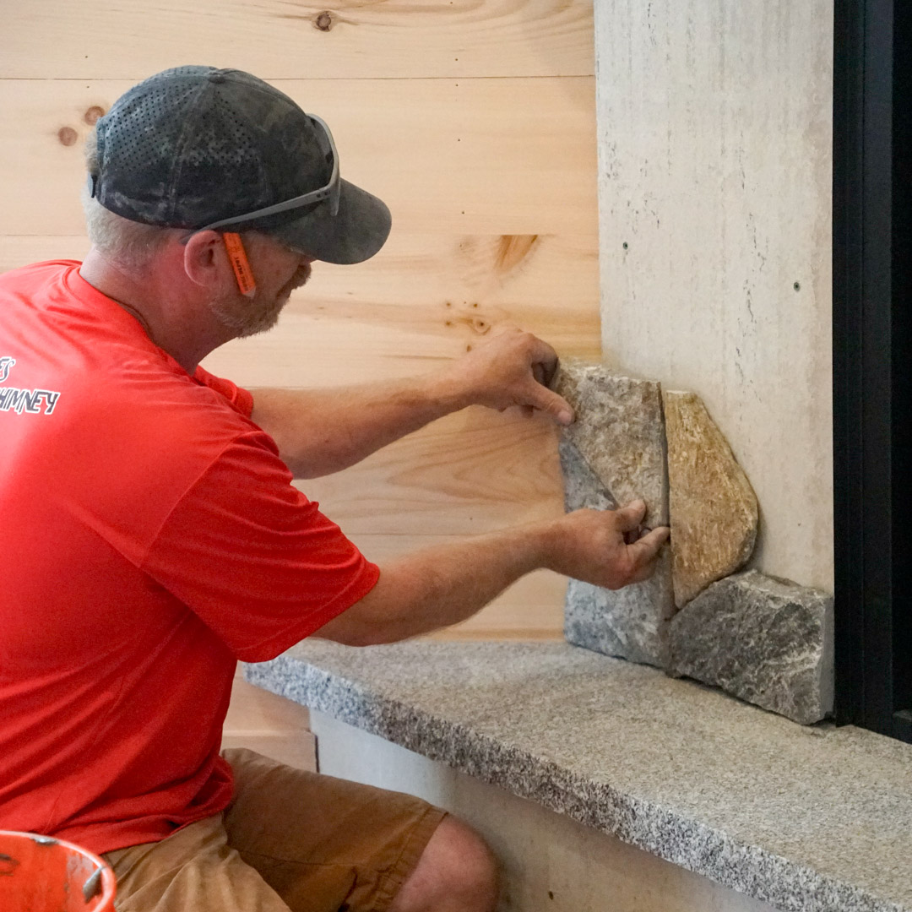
Q1. is the tan stone at <704, 499> over 0.16 meters wide
(A) Yes
(B) No
A1. B

Q2. Quick one: the gray stone at <590, 488> or the gray baseball cap at <230, 165>, which is bigger?
(A) the gray stone
(B) the gray baseball cap
A2. A

Q3. The gray baseball cap at <230, 165> and the tan stone at <704, 499>: which of them is farther from the lens?
(A) the gray baseball cap
(B) the tan stone
A3. B

Q4. Work out how far the gray stone at <590, 488> is from the camera's viewpoint.
(A) 1.34 meters
(B) 1.92 meters
A4. B

